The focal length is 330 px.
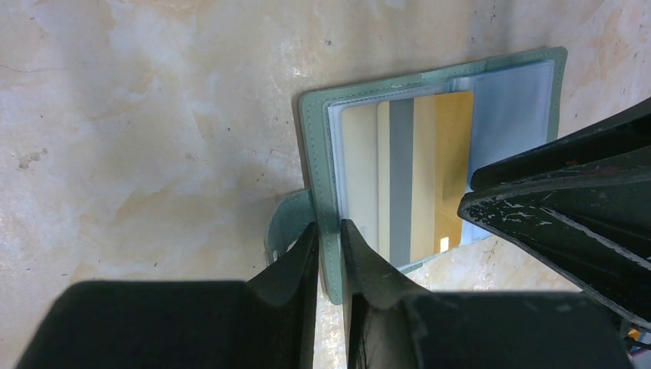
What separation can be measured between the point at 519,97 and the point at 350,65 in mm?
104

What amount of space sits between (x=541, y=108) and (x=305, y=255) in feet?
0.562

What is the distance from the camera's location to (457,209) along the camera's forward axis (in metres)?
0.179

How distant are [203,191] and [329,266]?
0.225 ft

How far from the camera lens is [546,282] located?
26.9cm

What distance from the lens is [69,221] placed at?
0.359 feet

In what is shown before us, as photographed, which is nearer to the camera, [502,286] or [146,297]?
[146,297]

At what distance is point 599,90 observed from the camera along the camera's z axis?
22.1 cm

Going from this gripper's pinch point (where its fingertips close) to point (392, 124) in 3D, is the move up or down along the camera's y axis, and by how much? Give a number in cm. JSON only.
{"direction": "up", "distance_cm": 4.6}

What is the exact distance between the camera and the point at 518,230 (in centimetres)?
14.6

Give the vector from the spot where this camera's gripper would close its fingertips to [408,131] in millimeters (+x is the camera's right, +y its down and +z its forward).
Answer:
(36, -43, 3)

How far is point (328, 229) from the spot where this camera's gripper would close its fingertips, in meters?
0.003

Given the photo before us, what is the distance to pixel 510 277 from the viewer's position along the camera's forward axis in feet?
0.794

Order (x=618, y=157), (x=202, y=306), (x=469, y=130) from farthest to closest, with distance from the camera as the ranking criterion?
(x=469, y=130) > (x=618, y=157) > (x=202, y=306)

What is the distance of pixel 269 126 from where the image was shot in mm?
130

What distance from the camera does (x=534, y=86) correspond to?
0.183 meters

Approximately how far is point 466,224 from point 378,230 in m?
0.060

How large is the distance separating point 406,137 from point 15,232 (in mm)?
148

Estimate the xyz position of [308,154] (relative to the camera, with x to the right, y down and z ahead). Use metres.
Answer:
(-0.009, -0.013, 0.137)

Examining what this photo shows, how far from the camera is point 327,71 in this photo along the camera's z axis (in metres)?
0.133

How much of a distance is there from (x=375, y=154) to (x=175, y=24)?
9.0cm

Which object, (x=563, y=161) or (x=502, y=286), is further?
(x=502, y=286)

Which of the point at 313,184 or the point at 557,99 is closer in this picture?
the point at 313,184

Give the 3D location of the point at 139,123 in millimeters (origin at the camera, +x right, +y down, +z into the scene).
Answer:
(-64, -20, 110)

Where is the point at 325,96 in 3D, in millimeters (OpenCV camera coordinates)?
(-2, -35, 133)

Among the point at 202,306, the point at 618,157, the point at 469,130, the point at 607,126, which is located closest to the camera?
the point at 202,306

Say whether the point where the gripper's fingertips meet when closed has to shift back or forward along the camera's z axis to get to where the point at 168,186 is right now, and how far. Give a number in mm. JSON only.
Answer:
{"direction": "back", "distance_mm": 29}
